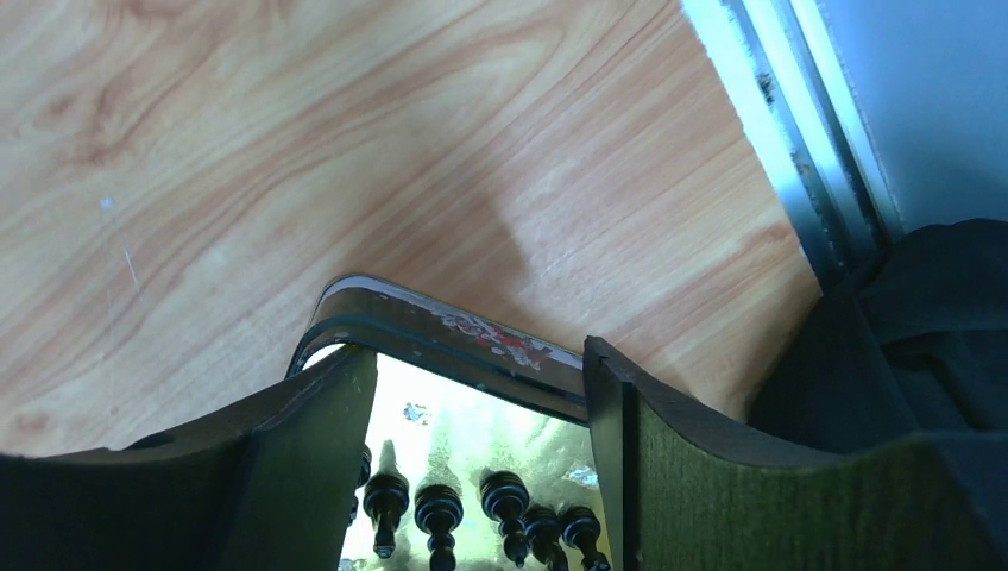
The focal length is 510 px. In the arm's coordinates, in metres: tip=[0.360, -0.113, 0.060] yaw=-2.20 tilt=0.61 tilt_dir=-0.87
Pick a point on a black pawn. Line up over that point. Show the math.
Black pawn: pixel (502, 490)
Where the gripper would land: (467, 314)
Offset right in the image ~ 0.011 m
Offset up in the image ~ -0.065 m
Image right, in the arm's axes = (cos(yaw), sin(yaw)) = (cos(-2.20), sin(-2.20)) = (-0.589, -0.808)
Image up, in the arm's axes = (-sin(yaw), cos(yaw)) = (0.808, -0.589)
Move = offset right * image right + offset up * image up = 0.011 * (-0.589, -0.808) + (-0.065) * (0.808, -0.589) = (-0.059, 0.029) m
New position = tip + move = (0.360, -0.113) + (-0.059, 0.029) = (0.301, -0.084) m
Length of the move = sqrt((-0.059)**2 + 0.029**2) = 0.066 m
Already lined up (within 0.02 m)? 0.066 >= 0.02, so no
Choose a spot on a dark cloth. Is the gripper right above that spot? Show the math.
Dark cloth: pixel (890, 369)
Where the gripper would land: (467, 314)
Offset right in the image ~ 0.144 m
Offset up in the image ~ -0.018 m
Image right, in the arm's axes = (cos(yaw), sin(yaw)) = (cos(-2.20), sin(-2.20)) = (-0.589, -0.808)
Image up, in the arm's axes = (-sin(yaw), cos(yaw)) = (0.808, -0.589)
Move = offset right * image right + offset up * image up = 0.144 * (-0.589, -0.808) + (-0.018) * (0.808, -0.589) = (-0.099, -0.106) m
New position = tip + move = (0.360, -0.113) + (-0.099, -0.106) = (0.261, -0.219) m
Length of the move = sqrt((-0.099)**2 + (-0.106)**2) = 0.145 m
Lined up (within 0.02 m)? 0.145 >= 0.02, so no
